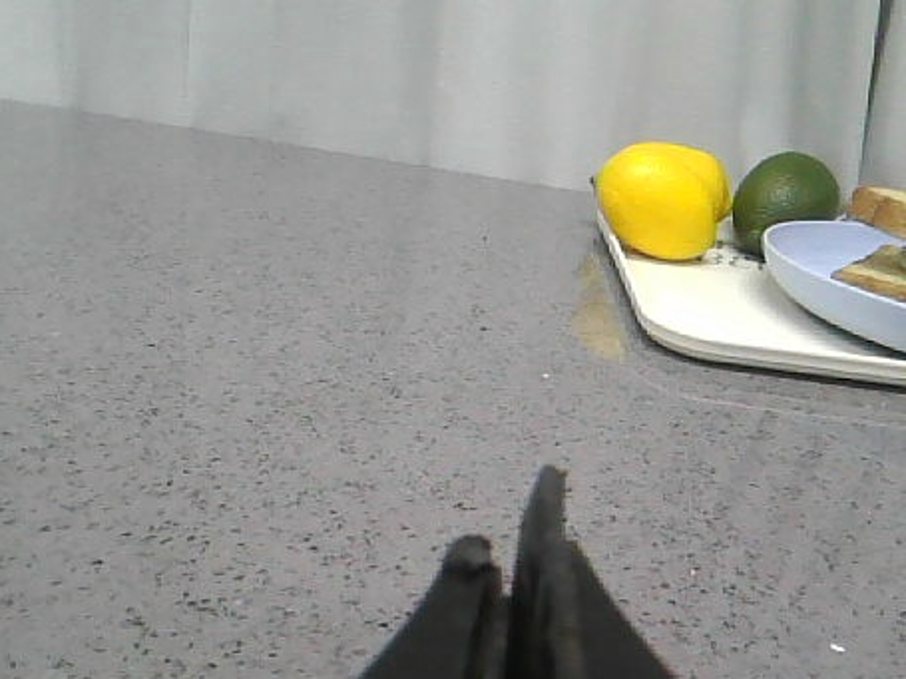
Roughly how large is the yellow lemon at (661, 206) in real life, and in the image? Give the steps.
Physical size: about 7.8 cm
Edges: (631, 145), (687, 257)
Size in the image = sqrt((687 - 631)^2 + (257 - 145)^2) = 125 px
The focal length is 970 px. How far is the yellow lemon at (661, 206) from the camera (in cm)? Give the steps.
Depth = focal length * physical size / size in the image = 970 * 7.8 / 125 = 60.5 cm
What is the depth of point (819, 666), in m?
0.260
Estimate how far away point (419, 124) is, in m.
0.757
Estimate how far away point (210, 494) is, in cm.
29.0
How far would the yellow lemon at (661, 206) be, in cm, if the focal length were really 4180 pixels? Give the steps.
Depth = focal length * physical size / size in the image = 4180 * 7.8 / 125 = 260.8 cm
